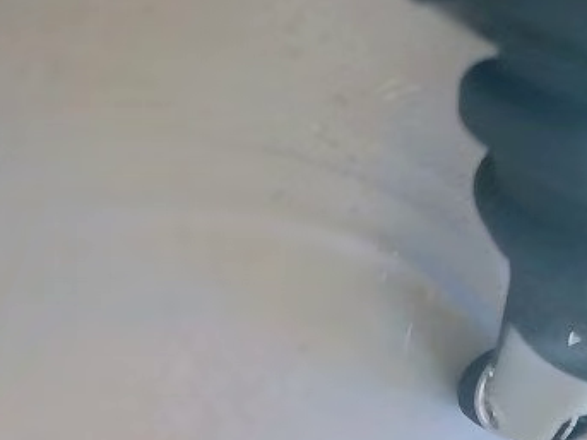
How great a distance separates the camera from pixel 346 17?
0.161m

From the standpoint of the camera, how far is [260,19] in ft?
0.537

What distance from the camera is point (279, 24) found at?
0.536 ft

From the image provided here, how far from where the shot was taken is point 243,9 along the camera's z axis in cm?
16.3

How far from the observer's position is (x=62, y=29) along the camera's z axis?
17.0 centimetres

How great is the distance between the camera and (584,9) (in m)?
0.128
